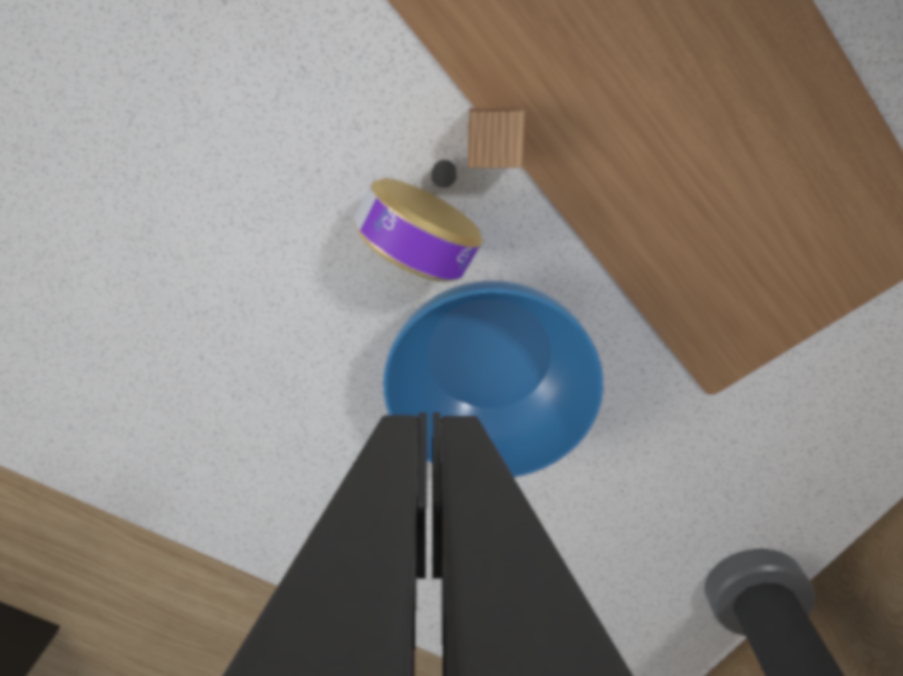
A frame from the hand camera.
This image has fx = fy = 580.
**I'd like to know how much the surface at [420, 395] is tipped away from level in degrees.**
49 deg.

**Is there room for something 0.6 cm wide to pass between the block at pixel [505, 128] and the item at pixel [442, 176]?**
Yes.

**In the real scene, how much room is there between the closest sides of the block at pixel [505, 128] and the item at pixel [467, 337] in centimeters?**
7.8 cm.

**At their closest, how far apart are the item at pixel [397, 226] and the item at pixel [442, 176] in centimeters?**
0.8 cm.

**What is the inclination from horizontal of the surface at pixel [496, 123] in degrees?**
0 deg.

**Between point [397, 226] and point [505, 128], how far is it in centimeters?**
9.6 cm.

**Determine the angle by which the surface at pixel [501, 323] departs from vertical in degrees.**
90 deg.

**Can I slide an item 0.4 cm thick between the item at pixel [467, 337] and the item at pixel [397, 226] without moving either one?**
Yes.

